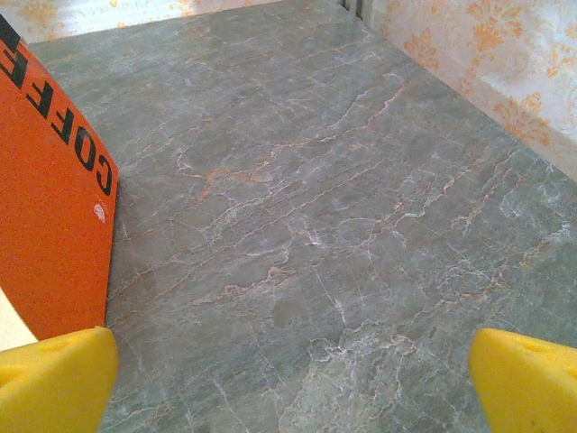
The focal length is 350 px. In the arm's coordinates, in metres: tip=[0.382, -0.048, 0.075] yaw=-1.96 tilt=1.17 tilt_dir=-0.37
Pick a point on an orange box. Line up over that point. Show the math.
Orange box: at (59, 171)
Going straight down, the gripper lands at: (299, 404)
Gap right in the image ≈ -0.101 m
Gap up in the image ≈ 0.078 m
Image right, in the arm's axes = (cos(yaw), sin(yaw)) = (cos(-1.96), sin(-1.96)) = (-0.379, -0.925)
Image up, in the arm's axes = (-sin(yaw), cos(yaw)) = (0.925, -0.379)
Move = gap right × image right + gap up × image up = -0.101 × (-0.379, -0.925) + 0.078 × (0.925, -0.379) = (0.110, 0.064) m
Target = tip + move = (0.382, -0.048) + (0.110, 0.064) = (0.492, 0.016) m
Distance to move = √(0.110² + 0.064²) = 0.127 m
Lined up before the move (within 0.02 m)? 0.127 ≥ 0.02, so no
